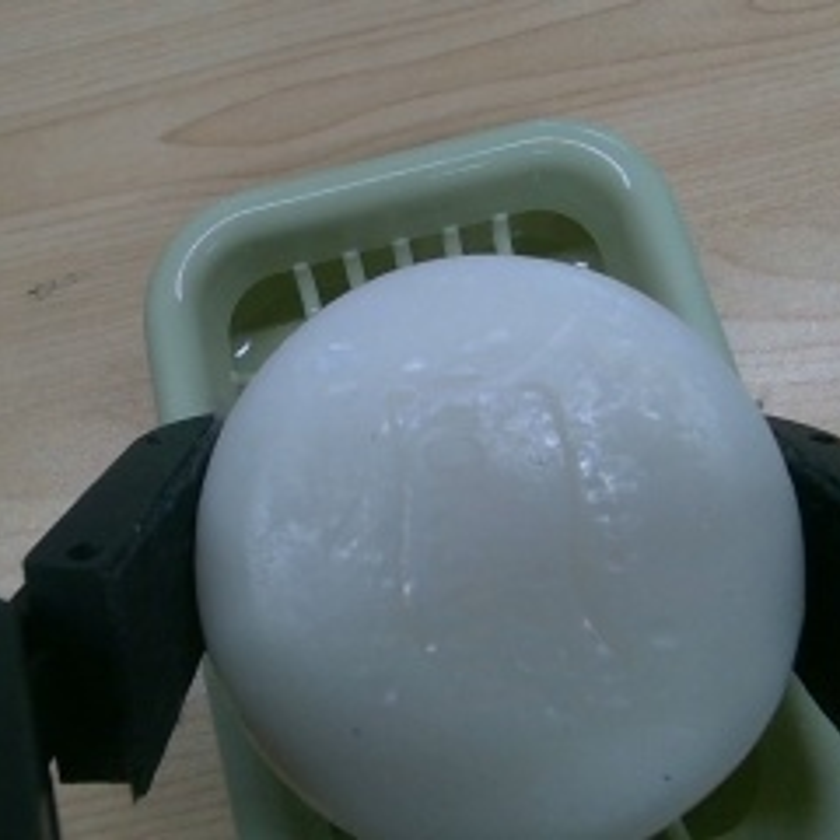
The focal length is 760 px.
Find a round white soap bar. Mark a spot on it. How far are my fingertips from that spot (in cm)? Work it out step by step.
Where the fingertips would meet: pixel (464, 470), depth ≈ 11.4 cm
Round white soap bar: pixel (498, 526), depth ≈ 7.1 cm
Ahead = object depth - fingertip depth = 7.1 - 11.4 = -4.3 cm
Right of the fingertips ≈ 0.0 cm
Down from the fingertips ≈ 0.2 cm
Total distance = √(ahead² + right² + down²) = √((-4.3)² + 0.0² + 0.2²) = 4.3 cm
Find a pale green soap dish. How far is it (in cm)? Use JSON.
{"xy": [537, 187], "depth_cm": 12.5}
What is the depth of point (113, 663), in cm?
6.8
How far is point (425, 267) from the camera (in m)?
0.09
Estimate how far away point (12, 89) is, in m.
0.16
